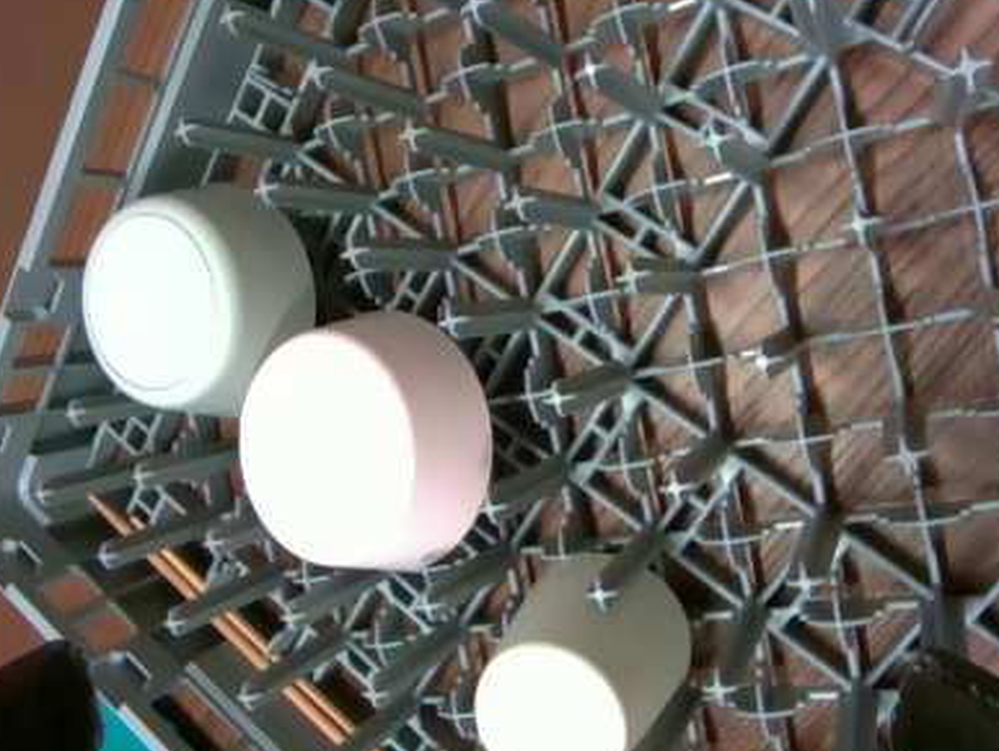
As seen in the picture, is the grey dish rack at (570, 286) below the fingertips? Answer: no
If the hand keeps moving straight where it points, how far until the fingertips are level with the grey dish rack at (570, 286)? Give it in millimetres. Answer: 298
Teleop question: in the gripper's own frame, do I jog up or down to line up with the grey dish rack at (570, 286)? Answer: down
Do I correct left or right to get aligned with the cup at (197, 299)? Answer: left
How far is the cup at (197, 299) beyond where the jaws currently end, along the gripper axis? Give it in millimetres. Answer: 279
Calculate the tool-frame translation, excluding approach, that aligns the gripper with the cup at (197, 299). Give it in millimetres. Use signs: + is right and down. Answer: -132, 49
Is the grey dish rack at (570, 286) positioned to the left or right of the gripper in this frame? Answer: right
